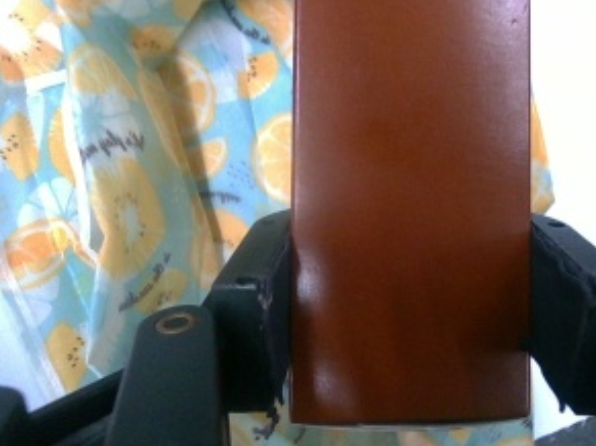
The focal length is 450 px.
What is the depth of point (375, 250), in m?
0.087
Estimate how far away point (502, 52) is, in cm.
8.9
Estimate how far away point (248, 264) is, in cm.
7.5
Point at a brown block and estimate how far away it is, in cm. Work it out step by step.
Pixel: (412, 215)
Endpoints: (293, 202), (527, 202)
Apparent size = 527 - 293 = 234 px
Physical size ≈ 4.6 cm
Depth = focal length * physical size / apparent size = 450 * 4.6 / 234 = 8.8 cm
